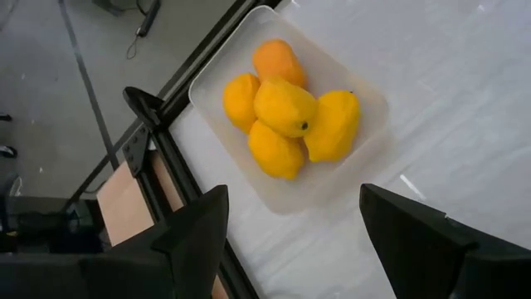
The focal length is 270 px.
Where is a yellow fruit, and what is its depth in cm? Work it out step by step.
Position in the image: (275, 149)
Endpoints: (248, 140), (301, 166)
Apparent size = sqrt((301 - 248)**2 + (166 - 140)**2) = 59 px
Physical size ~ 5.9 cm
Distance from the camera = focal length * physical size / apparent size = 270 * 5.9 / 59 = 27.0 cm
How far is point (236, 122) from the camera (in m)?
0.297
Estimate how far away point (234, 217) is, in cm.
31.8
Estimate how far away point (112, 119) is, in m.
2.047
